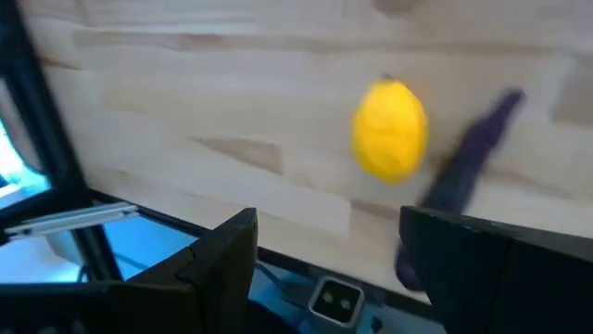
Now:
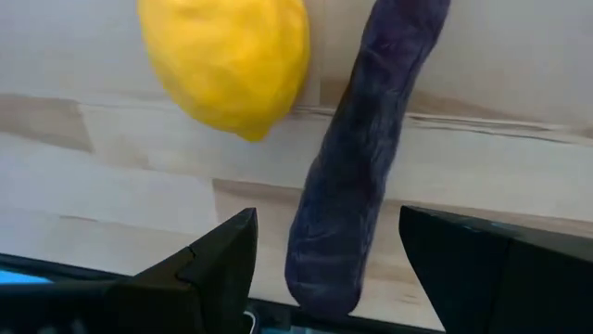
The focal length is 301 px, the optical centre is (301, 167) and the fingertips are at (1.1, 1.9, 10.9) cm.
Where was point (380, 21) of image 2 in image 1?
[468, 137]
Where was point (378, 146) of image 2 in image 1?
[461, 195]
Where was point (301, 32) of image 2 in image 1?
[426, 139]
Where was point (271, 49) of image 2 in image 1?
[415, 149]
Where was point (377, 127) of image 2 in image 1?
[461, 185]
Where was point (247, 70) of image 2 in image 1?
[403, 157]
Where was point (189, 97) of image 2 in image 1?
[368, 162]
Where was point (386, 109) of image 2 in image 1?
[465, 176]
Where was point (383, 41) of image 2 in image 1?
[469, 147]
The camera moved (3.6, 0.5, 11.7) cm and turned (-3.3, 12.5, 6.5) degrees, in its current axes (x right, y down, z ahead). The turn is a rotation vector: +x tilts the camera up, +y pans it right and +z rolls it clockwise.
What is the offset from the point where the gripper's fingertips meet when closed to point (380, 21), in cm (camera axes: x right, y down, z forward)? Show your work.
Same point in image 1: (468, 137)
Lens distortion: small
Corrected for the turn = (468, 137) rotated by (3.3, -12.5, -6.5) degrees = (387, 109)
Disparity in y = 109 − 21 = 88 px
Pixels from centre = 109 − 167 = -58 px
Depth = (focal length × move down − pixels from centre × move ahead) ÷ disparity = (301 × 0.5 − (-58) × 11.7) ÷ 88 = (150.5 − (-678.6)) ÷ 88 = 829.1 ÷ 88 = 9.4 cm
Right of the camera = (x − centre x) × depth ÷ focal length = (380 − 301) × 9.4 ÷ 301 = 2.5 cm
Down from the camera = (y − centre y) × depth ÷ focal length = (21 − 167) × 9.4 ÷ 301 = -4.6 cm
Offset = (right, down, depth) − fingertips = (2.5, -4.6, 9.4) − (1.1, 1.9, 10.9) = (1.4, -6.5, -1.5) cm
Between the fingers? no
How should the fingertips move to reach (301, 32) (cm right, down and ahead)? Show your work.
Same point in image 1: (426, 139)
Lens distortion: small
Corrected for the turn = (426, 139) rotated by (3.3, -12.5, -6.5) degrees = (351, 114)
Disparity in y = 114 − 32 = 82 px
Pixels from centre = 114 − 167 = -53 px
Depth = (focal length × move down − pixels from centre × move ahead) ÷ disparity = (301 × 0.5 − (-53) × 11.7) ÷ 82 = (150.5 − (-620.1)) ÷ 82 = 770.6 ÷ 82 = 9.4 cm
Right of the camera = (x − centre x) × depth ÷ focal length = (301 − 301) × 9.4 ÷ 301 = 0.0 cm
Down from the camera = (y − centre y) × depth ÷ focal length = (32 − 167) × 9.4 ÷ 301 = -4.2 cm
Offset = (right, down, depth) − fingertips = (0.0, -4.2, 9.4) − (1.1, 1.9, 10.9) = (-1.1, -6.1, -1.5) cm
Between the fingers? no
